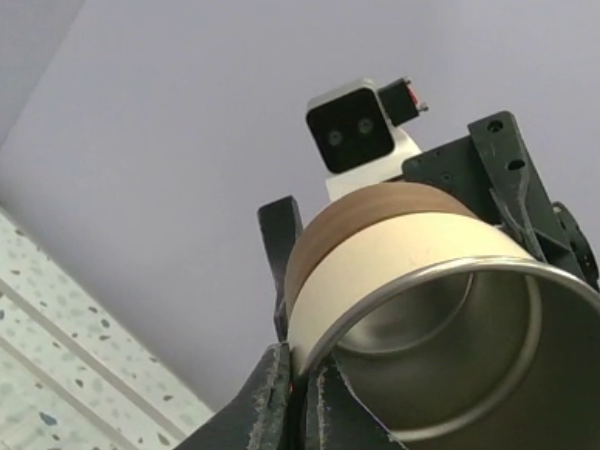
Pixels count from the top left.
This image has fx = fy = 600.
Operator: Which is nearer in depth, point x=388, y=294 or point x=243, y=333?
Robot: point x=388, y=294
Operator: I'm checking: point x=146, y=435 further than 20 inches from the camera? Return a boolean.
Robot: true
Operator: Find the real distance, not the image one, between point x=78, y=116 and point x=461, y=299.
Robot: 33.0 inches
Operator: Farther one, point x=461, y=299 or point x=542, y=20?
Robot: point x=542, y=20
